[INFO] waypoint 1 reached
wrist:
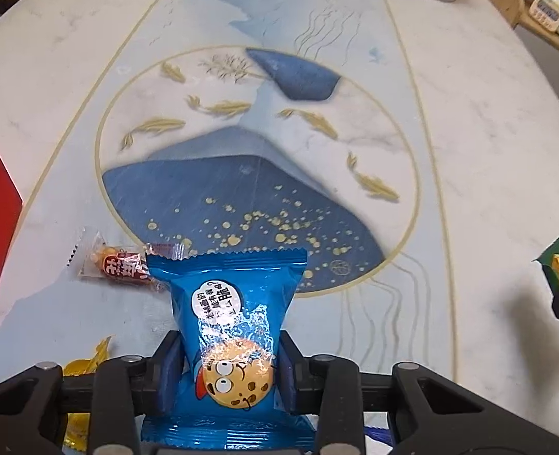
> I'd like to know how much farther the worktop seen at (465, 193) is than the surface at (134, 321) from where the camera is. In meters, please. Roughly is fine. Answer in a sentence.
From the camera, the worktop seen at (465, 193) is more distant than the surface at (134, 321) by 0.11m.
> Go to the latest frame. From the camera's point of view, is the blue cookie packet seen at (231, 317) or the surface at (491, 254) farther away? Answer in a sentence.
Looking at the surface at (491, 254) and the blue cookie packet seen at (231, 317), the one further back is the surface at (491, 254).
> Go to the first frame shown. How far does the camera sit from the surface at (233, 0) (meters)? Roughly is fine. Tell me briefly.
Measured from the camera, the surface at (233, 0) is 0.39m away.
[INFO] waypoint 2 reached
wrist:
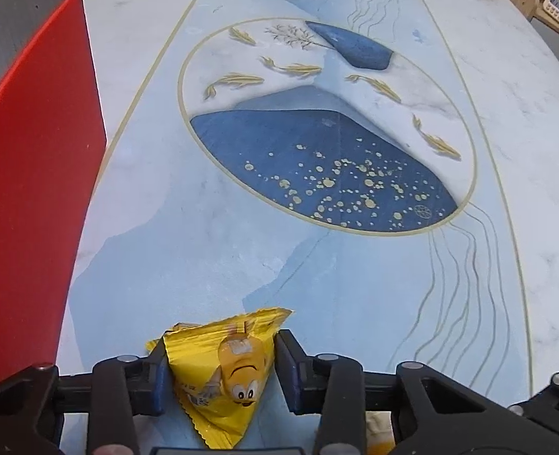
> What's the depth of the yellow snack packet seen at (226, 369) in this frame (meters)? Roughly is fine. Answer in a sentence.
The photo places the yellow snack packet seen at (226, 369) at a depth of 0.12m.
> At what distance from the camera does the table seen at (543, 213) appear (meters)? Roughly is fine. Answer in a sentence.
The table seen at (543, 213) lies at roughly 0.28m from the camera.
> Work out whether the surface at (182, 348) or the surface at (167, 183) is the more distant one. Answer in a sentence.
Between the surface at (182, 348) and the surface at (167, 183), the greater distance from the camera belongs to the surface at (167, 183).
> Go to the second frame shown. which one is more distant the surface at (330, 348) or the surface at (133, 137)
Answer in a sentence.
In terms of distance to the camera, between the surface at (330, 348) and the surface at (133, 137) the larger belongs to the surface at (133, 137).
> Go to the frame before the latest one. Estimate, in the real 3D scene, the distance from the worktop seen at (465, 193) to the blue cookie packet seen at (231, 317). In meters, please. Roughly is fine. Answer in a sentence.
Measured point to point, the worktop seen at (465, 193) and the blue cookie packet seen at (231, 317) are 0.25m apart.
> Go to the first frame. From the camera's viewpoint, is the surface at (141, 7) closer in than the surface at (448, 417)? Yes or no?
No.
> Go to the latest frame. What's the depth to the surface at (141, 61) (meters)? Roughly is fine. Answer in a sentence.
The range from the camera to the surface at (141, 61) is 0.27m.
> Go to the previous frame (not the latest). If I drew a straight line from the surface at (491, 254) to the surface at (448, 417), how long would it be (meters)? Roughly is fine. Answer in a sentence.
The direct distance between the surface at (491, 254) and the surface at (448, 417) works out to 0.25m.
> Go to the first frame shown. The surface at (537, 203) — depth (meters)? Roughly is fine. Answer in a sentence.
The range from the camera to the surface at (537, 203) is 0.33m.
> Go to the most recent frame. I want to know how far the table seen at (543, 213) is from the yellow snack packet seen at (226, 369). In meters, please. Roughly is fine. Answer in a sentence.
The straight-line distance between the table seen at (543, 213) and the yellow snack packet seen at (226, 369) is 0.30m.
